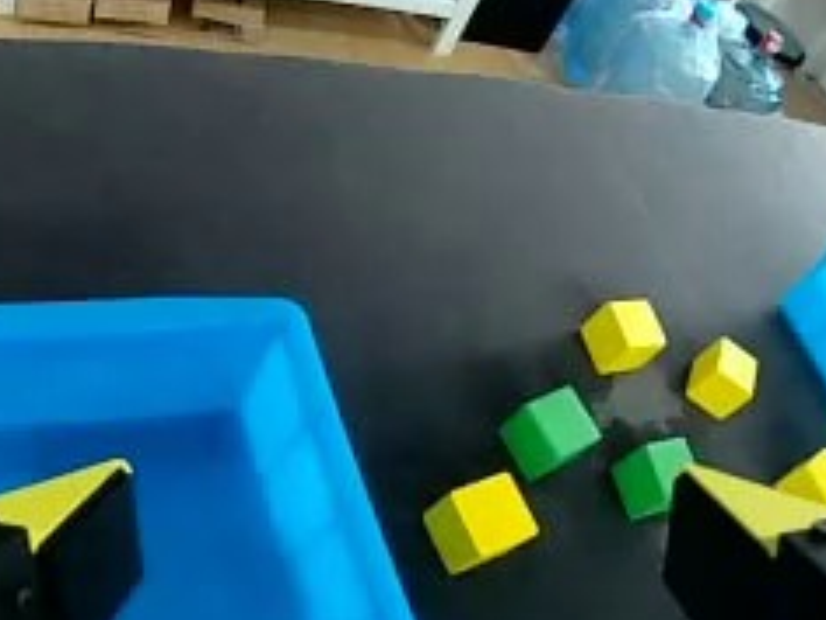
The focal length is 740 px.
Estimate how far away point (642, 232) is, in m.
0.487
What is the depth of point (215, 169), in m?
0.374
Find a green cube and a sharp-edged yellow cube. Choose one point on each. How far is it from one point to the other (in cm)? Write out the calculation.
Green cube: pixel (551, 429), depth ~ 31.4 cm
Sharp-edged yellow cube: pixel (621, 334), depth ~ 37.5 cm
Gap across the image ~ 5.9 cm
Depth gap = 37.5 - 31.4 = 6.1 cm
Straight-line distance = sqrt(gap across the image**2 + depth gap**2) = sqrt(5.9**2 + 6.1**2) = 8.5 cm
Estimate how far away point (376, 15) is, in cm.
190.8
